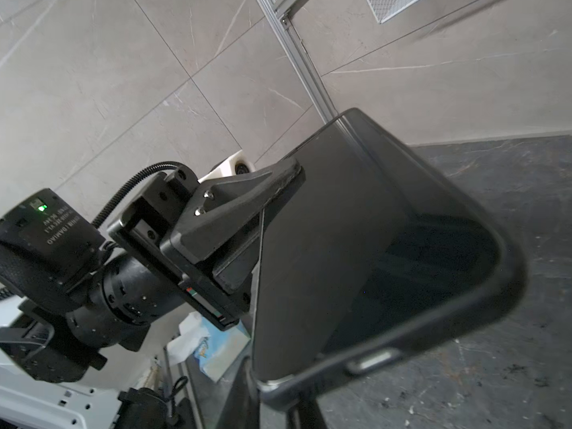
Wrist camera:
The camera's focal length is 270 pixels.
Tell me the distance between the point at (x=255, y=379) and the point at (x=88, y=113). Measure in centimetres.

67.3 centimetres

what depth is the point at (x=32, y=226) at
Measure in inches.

6.5 inches

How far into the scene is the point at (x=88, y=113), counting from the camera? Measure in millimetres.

554 millimetres

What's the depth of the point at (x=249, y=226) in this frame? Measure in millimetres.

159 millimetres

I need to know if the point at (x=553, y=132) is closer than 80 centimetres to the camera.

Yes

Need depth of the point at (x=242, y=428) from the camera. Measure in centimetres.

6.1 centimetres

